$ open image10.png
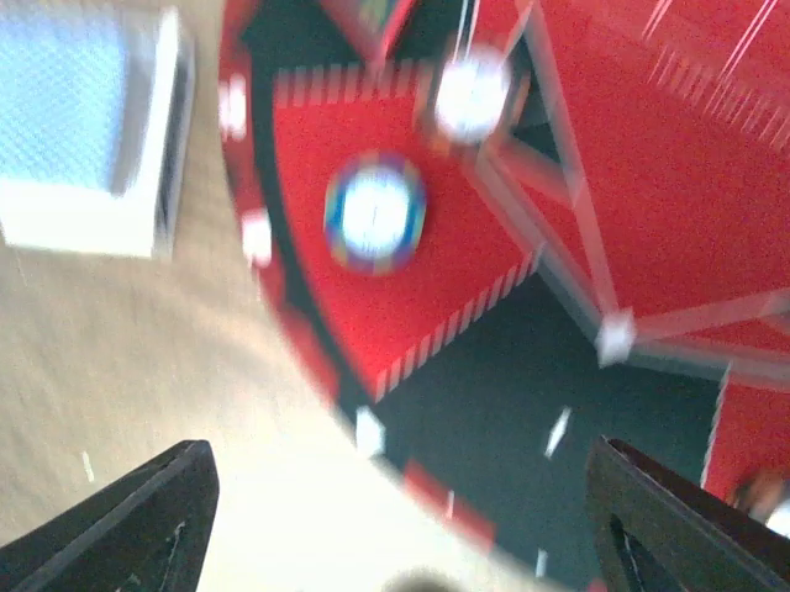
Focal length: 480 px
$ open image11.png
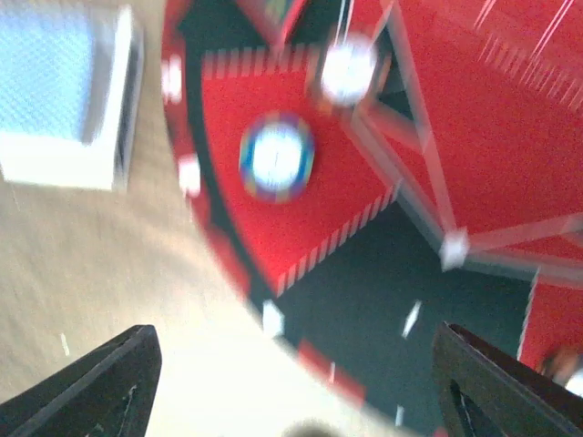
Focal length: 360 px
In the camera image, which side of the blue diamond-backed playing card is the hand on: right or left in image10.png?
right

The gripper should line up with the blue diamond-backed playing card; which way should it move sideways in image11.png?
left

